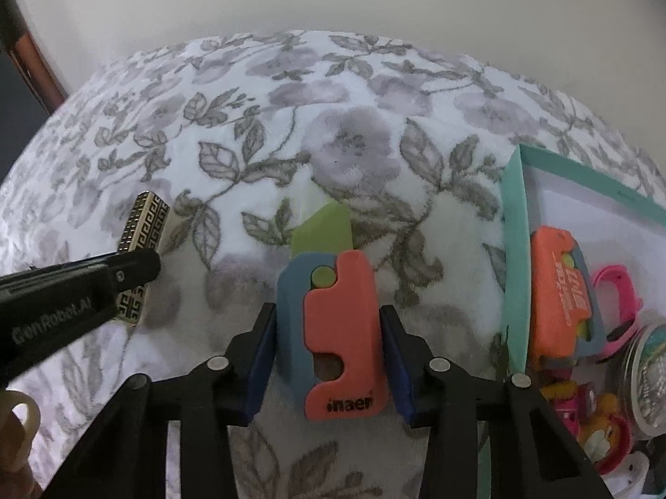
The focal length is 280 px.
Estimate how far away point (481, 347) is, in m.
0.114
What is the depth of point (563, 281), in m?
0.092
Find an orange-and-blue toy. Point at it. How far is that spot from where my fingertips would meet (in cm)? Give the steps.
Where the fingertips would meet: at (327, 314), depth ~ 12.9 cm
Orange-and-blue toy: at (326, 291), depth ~ 11.1 cm
Forward = object depth - fingertip depth = 11.1 - 12.9 = -1.8 cm
Right of the fingertips ~ -0.1 cm
Down from the fingertips ~ -1.5 cm
Distance = sqrt(forward**2 + right**2 + down**2) = sqrt((-1.8)**2 + (-0.1)**2 + (-1.5)**2) = 2.3 cm
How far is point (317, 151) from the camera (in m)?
0.179
